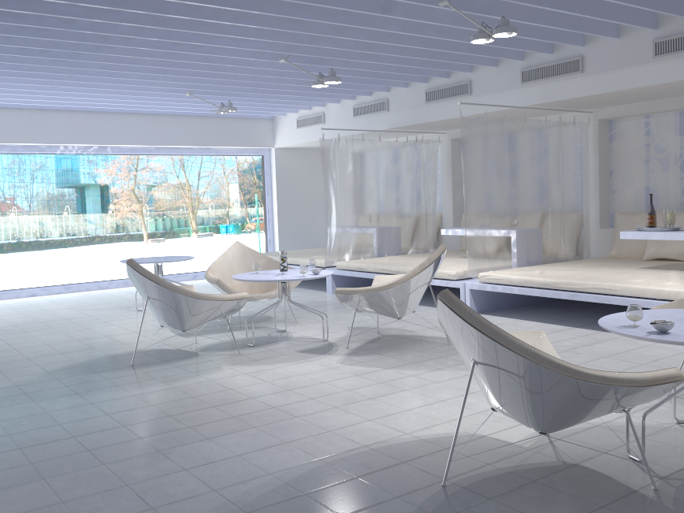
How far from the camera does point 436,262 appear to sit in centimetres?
519

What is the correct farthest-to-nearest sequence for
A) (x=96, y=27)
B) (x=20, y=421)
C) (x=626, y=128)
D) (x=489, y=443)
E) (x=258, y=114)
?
(x=258, y=114)
(x=626, y=128)
(x=96, y=27)
(x=20, y=421)
(x=489, y=443)

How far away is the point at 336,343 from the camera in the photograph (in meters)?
5.48

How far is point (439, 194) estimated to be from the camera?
32.5ft

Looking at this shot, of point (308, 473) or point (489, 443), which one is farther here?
point (489, 443)

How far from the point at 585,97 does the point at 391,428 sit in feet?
14.8

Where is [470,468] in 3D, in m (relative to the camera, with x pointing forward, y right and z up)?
(2.87, 0.52, -0.86)

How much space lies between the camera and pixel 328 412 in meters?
3.68

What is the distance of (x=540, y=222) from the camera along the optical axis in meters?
7.27

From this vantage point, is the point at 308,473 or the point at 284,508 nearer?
the point at 284,508

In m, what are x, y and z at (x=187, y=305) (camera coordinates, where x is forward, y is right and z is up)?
(4.86, -1.08, -0.34)

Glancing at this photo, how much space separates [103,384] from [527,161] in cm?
463

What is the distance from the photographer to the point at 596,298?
5.49 m

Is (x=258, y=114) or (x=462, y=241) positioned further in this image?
(x=258, y=114)

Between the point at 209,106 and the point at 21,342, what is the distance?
15.4ft

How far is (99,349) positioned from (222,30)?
272 centimetres

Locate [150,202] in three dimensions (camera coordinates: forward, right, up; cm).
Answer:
(1175, -324, 92)

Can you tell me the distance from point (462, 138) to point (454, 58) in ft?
3.35

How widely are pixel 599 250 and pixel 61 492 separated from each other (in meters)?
6.42

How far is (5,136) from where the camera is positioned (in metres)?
8.74

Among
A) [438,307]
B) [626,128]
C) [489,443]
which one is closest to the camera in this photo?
[438,307]

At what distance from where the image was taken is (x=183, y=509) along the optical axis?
8.39 ft

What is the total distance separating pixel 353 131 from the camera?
9.44 metres
